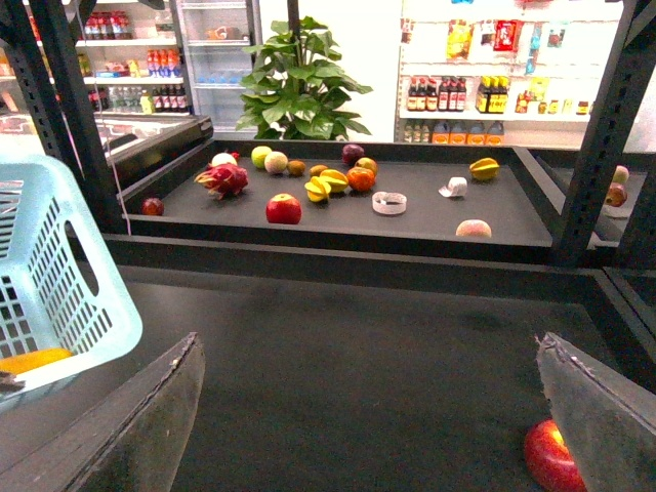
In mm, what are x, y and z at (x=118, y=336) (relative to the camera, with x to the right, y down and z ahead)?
(-198, 81, 383)

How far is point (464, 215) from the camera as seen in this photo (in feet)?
3.619

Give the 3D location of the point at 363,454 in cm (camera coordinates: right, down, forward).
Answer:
(4.5, 26.4, 52.7)

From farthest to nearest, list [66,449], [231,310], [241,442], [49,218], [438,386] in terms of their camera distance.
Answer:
[231,310], [438,386], [241,442], [49,218], [66,449]

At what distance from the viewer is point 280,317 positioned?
760mm

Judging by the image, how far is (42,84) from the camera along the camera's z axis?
2.552 ft

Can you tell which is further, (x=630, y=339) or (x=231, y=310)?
(x=231, y=310)

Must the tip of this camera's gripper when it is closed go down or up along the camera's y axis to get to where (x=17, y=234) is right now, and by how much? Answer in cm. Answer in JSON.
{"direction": "up", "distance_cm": 4.5}

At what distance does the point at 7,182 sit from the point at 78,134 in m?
0.440

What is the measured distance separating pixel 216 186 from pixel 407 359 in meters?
0.787

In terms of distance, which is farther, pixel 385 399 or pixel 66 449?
pixel 385 399

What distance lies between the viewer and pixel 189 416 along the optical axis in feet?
0.294

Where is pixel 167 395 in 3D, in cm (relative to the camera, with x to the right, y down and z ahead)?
(-3.2, 2.8, 8.0)

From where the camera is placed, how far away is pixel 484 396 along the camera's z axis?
0.596m

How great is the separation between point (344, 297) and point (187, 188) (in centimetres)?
75.5

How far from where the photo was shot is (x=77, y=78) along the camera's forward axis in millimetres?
801

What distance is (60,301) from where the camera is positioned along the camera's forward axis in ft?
1.732

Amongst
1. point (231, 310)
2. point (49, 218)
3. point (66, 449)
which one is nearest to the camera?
point (66, 449)

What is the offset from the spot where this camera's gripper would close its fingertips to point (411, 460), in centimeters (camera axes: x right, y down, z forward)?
(9.8, 24.5, 41.7)

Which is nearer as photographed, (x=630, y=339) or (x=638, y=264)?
(x=630, y=339)

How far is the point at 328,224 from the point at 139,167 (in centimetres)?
60.7

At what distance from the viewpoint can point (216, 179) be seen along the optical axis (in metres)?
1.188

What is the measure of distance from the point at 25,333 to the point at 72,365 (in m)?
0.281

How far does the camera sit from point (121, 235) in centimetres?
92.1

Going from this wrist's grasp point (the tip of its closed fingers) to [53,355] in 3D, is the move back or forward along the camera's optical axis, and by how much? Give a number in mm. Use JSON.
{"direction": "forward", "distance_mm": 357}

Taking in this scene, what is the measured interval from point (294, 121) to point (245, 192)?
1.063 meters

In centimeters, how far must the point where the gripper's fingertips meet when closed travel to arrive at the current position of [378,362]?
58.3
